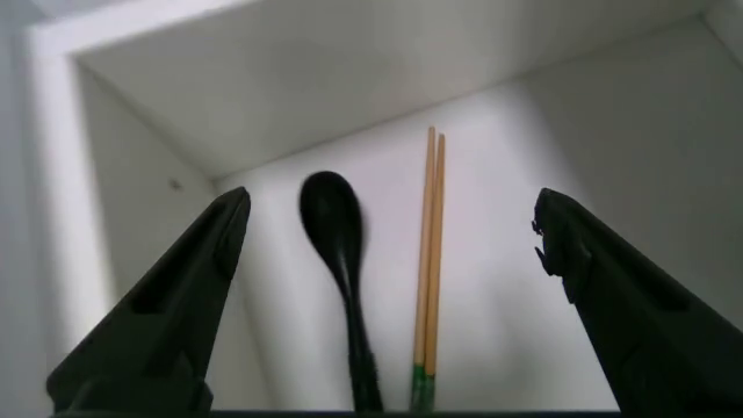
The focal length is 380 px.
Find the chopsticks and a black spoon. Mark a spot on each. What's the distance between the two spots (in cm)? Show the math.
Chopsticks: at (430, 267), depth ≈ 23.4 cm
Black spoon: at (336, 232), depth ≈ 22.5 cm
Offset in the image plane ≈ 6.1 cm
Depth offset = 23.4 − 22.5 = 0.9 cm
Distance = √(offset in the image plane² + depth offset²) = √(6.1² + 0.9²) = 6.2 cm
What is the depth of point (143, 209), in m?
0.155
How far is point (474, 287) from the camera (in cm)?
23.4
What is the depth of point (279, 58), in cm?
18.2
